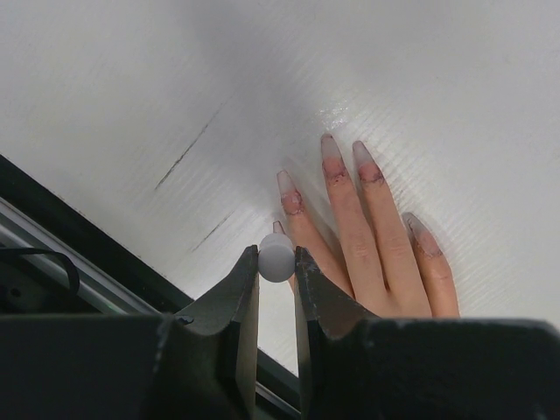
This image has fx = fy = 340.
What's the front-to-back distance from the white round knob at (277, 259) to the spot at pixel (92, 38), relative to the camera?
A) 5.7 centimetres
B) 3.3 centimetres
B)
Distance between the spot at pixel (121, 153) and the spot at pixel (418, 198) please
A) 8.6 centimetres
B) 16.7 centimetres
B)
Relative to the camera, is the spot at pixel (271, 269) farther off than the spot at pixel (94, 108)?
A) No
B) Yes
A)
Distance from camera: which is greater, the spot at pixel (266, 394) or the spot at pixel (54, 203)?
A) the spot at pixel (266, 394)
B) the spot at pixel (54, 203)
A)
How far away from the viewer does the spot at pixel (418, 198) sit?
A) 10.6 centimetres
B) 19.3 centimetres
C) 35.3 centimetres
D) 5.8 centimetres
B)
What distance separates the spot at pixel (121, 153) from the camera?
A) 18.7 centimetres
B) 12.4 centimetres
A)
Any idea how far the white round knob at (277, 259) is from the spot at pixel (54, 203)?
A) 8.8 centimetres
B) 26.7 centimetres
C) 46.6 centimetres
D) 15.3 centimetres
D)
